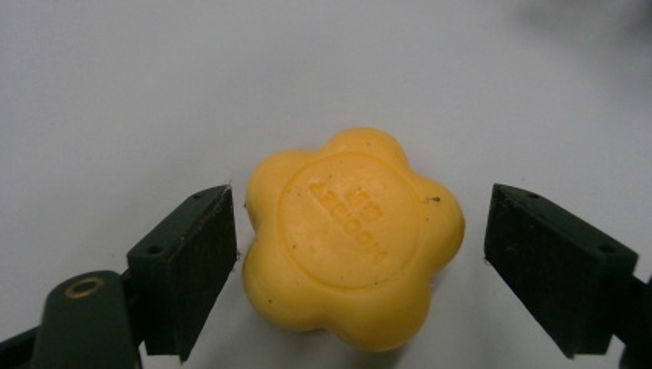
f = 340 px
In reality, the yellow flower-shaped soap at <352, 236> is 6 centimeters wide.
The distance from the camera to the yellow flower-shaped soap at <352, 236> is 9 centimeters.
